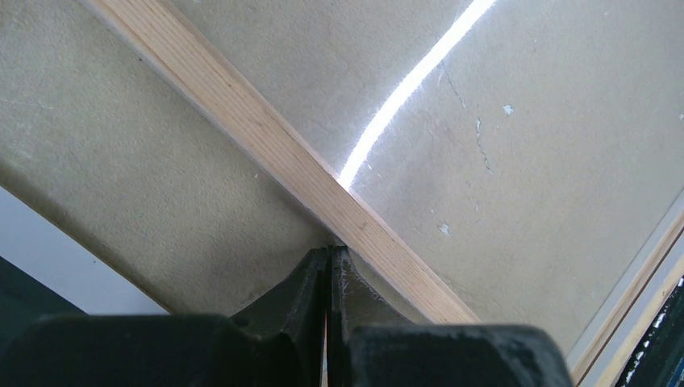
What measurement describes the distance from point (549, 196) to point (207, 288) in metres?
0.19

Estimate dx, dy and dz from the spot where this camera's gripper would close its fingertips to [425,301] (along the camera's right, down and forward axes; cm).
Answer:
(4.5, 2.5, 1.5)

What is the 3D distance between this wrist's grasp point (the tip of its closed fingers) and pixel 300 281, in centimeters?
4.7

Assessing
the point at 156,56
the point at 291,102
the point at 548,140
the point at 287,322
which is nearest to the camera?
the point at 287,322

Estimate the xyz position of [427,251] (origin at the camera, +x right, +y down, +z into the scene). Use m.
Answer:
(0.040, 0.028, 0.173)

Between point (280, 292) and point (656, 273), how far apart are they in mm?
300

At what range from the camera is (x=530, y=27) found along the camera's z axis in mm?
176

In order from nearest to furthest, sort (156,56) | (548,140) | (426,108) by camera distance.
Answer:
1. (156,56)
2. (426,108)
3. (548,140)

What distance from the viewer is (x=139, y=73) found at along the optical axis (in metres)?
0.11

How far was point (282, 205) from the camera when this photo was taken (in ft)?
0.46

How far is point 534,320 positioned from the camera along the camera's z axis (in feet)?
0.71

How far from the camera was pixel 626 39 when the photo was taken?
0.20m

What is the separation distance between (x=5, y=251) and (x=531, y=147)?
8.99 inches

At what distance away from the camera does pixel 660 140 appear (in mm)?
236

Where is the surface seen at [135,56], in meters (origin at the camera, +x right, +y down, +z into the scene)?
(-0.070, -0.046, 0.113)

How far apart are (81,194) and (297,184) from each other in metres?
0.07

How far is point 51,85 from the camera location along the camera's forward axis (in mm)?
106

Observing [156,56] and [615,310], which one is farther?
[615,310]

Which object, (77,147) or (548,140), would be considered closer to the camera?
(77,147)

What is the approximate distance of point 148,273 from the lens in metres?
0.12

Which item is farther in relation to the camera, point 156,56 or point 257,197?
point 257,197

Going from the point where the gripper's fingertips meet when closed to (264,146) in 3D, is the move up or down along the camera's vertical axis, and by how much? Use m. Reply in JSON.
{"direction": "up", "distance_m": 0.043}

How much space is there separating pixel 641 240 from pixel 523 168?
0.456 feet

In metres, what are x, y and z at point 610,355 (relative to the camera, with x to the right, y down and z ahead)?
(0.191, 0.116, 0.249)

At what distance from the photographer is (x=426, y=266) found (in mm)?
172

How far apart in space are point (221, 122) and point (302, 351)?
0.262 feet

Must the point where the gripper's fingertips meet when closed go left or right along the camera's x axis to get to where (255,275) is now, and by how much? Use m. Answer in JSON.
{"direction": "left", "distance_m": 0.030}
